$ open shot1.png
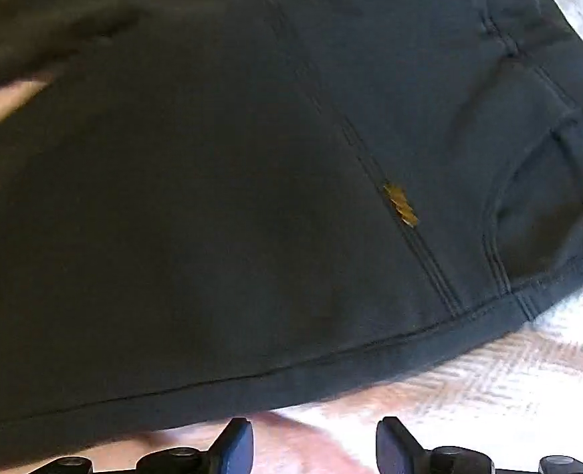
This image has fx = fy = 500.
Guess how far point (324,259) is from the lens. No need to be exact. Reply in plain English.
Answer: Looks like 8 inches.
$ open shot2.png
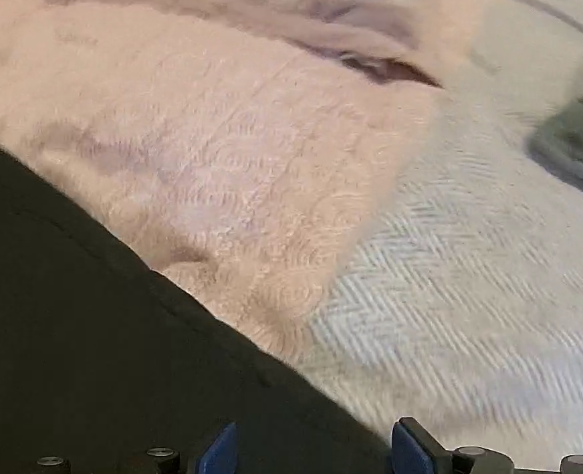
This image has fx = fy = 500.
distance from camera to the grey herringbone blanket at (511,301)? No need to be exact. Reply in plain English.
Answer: The camera is 7 inches from the grey herringbone blanket at (511,301).
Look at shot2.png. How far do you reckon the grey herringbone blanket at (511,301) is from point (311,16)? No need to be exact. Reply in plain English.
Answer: That's roughly 8 inches.
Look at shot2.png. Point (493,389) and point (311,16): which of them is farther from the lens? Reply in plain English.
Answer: Point (311,16), by depth.
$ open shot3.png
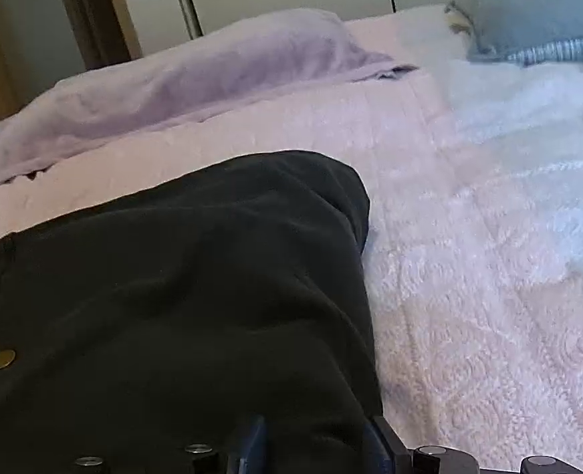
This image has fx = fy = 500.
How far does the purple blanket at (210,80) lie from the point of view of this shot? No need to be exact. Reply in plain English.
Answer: Looks like 30 inches.
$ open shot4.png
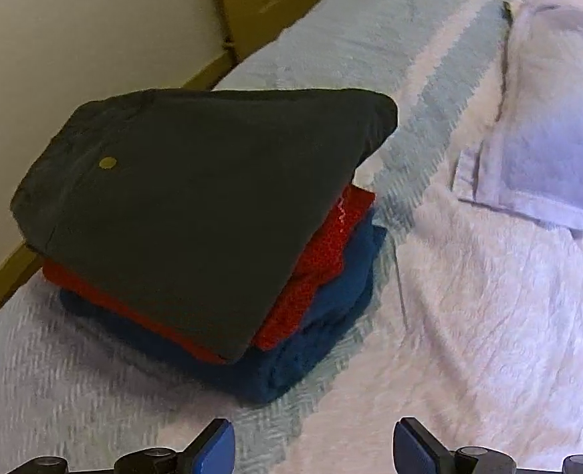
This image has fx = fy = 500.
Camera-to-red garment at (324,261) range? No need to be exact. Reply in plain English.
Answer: That's 16 inches.
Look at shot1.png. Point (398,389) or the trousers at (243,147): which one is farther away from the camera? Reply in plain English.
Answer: the trousers at (243,147)
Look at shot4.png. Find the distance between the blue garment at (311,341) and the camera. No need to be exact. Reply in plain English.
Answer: Its depth is about 17 inches.
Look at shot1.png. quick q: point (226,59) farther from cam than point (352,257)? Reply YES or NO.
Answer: YES
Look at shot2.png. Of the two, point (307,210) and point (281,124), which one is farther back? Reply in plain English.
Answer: Point (281,124) is more distant.
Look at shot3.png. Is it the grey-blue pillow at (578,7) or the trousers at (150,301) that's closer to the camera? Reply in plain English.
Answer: The trousers, by the look of it.
